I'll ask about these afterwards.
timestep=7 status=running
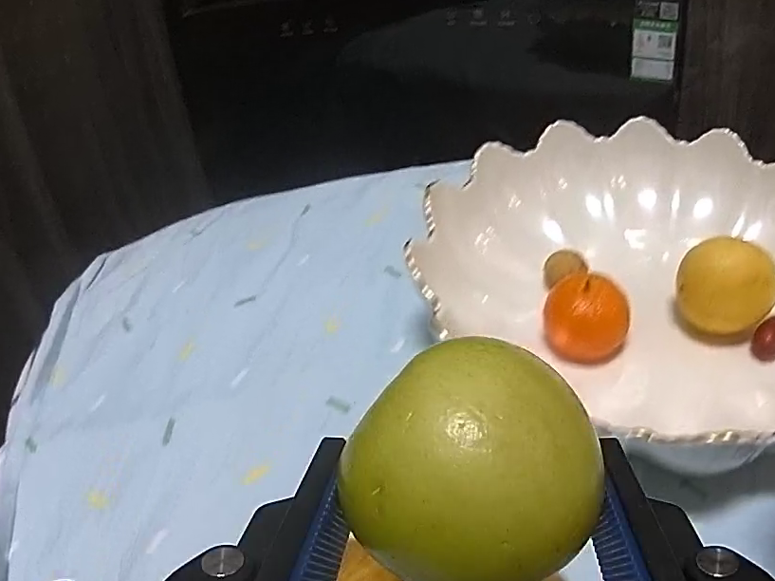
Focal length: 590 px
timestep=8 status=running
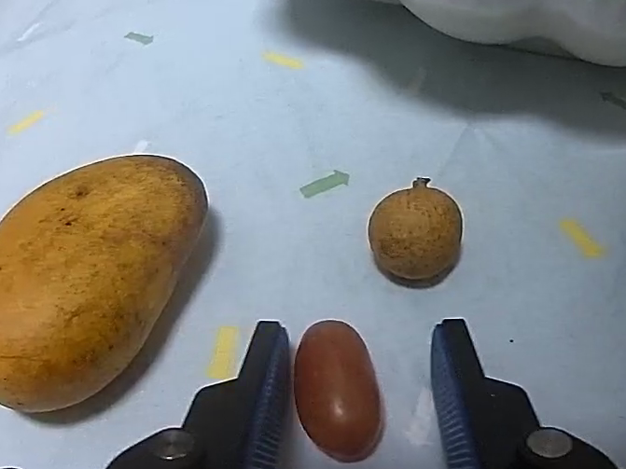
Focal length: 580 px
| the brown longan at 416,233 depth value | 12.9 cm. |
